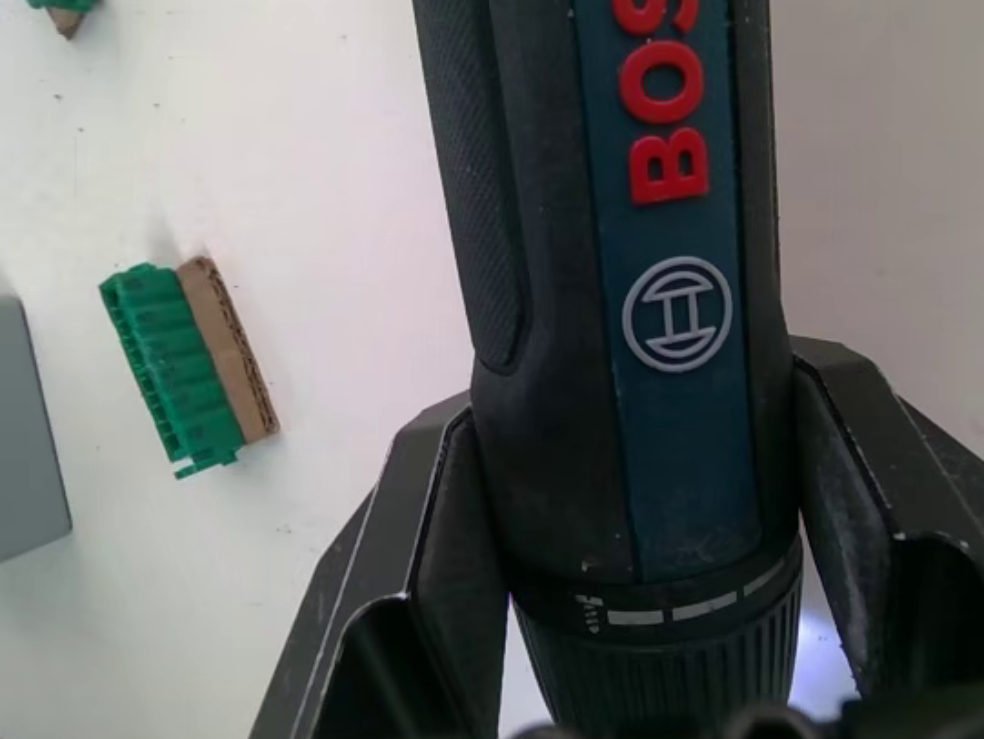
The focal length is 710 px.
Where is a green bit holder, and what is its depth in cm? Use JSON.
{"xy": [148, 306], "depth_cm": 16.2}
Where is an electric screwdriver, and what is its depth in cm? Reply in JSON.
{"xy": [595, 42], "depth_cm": 6.1}
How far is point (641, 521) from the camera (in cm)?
7.3
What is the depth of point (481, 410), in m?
0.08
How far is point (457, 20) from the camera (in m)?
0.06
